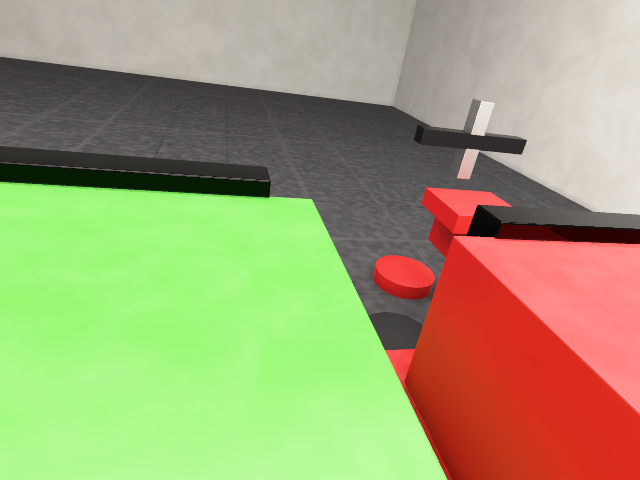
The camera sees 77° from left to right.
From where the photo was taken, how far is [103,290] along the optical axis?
26.3 cm

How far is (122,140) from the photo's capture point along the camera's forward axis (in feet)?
9.660

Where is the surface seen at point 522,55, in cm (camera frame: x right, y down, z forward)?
(198.0, -180.4, 390.0)

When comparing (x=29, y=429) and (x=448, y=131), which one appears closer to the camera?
(x=29, y=429)

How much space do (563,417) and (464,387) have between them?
0.392 ft

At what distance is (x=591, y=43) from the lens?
3.174 metres

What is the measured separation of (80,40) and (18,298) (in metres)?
6.663

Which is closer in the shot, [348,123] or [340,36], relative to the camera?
[348,123]

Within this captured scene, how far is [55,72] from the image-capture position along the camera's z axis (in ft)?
16.221

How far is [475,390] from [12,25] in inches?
277.56

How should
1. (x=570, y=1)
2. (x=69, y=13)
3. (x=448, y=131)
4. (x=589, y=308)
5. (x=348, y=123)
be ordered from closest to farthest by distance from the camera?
(x=589, y=308)
(x=448, y=131)
(x=570, y=1)
(x=348, y=123)
(x=69, y=13)

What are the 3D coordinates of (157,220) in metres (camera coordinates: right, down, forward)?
(-0.146, -0.018, 0.359)

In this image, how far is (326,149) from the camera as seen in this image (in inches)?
141.28

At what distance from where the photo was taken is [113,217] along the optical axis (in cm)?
35.2

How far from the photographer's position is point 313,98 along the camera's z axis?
6.229 meters

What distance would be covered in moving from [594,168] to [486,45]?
6.894 ft

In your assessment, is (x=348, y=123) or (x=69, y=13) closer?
(x=348, y=123)

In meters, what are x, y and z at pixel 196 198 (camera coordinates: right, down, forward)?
(-0.128, -0.043, 0.415)

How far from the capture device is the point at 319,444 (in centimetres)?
18.7

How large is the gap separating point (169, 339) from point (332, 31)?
6.656 metres

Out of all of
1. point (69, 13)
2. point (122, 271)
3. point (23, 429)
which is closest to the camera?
point (23, 429)

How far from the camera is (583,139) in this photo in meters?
3.216

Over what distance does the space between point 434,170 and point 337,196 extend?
1.325 metres
